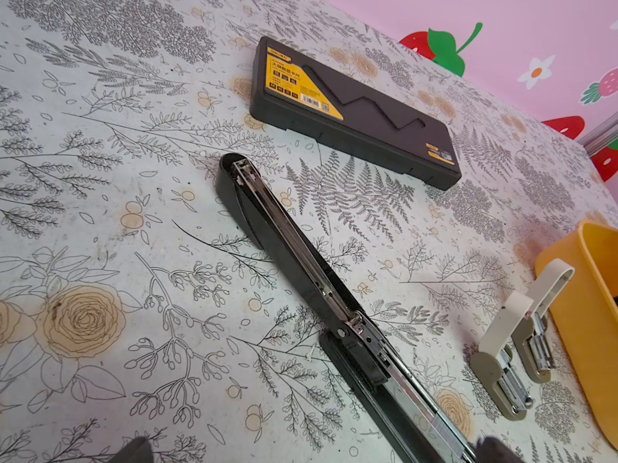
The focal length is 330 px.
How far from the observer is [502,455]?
3.00 inches

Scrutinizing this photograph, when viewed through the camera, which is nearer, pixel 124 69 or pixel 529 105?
pixel 124 69

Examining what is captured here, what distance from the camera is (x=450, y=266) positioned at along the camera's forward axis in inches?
13.35

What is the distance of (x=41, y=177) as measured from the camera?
0.695 ft

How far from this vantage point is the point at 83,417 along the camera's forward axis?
159 mm

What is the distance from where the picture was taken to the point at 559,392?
316 millimetres

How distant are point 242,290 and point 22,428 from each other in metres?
0.126

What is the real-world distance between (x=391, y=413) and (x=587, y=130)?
886 millimetres

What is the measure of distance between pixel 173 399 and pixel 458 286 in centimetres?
27.5

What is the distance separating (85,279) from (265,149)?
0.569 ft

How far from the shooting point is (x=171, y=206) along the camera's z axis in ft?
0.784

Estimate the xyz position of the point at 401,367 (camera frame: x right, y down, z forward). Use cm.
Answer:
(6.2, 8.7, 21.6)

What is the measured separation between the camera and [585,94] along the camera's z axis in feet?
2.312

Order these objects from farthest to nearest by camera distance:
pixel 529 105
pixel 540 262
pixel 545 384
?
pixel 529 105 → pixel 540 262 → pixel 545 384

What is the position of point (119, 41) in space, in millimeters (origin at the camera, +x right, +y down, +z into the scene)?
(-158, -147, 297)

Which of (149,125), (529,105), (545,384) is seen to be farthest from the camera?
(529,105)

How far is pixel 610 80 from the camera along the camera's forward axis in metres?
0.685

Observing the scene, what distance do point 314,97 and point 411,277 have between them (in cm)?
18.8

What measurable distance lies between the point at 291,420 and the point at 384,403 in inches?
2.66

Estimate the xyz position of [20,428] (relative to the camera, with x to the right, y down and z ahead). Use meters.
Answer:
(-0.132, 0.085, 0.148)

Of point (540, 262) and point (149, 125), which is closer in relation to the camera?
point (149, 125)

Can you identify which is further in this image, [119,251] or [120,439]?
[119,251]

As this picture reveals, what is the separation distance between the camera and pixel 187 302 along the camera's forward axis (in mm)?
209
